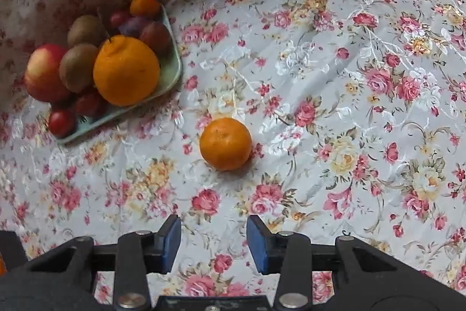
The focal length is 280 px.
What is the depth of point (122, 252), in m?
0.078
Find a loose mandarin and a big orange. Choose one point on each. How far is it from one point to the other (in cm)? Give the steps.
Loose mandarin: pixel (225, 144), depth ≈ 21.3 cm
Big orange: pixel (126, 75), depth ≈ 23.3 cm
Difference in the image plane ≈ 10.8 cm
Depth difference = 23.3 − 21.3 = 2.0 cm
Distance = √(difference in the image plane² + depth difference²) = √(10.8² + 2.0²) = 11.0 cm
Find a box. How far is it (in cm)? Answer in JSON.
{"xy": [5, 244], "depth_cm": 26.0}
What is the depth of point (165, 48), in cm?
27.6
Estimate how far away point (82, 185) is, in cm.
28.1
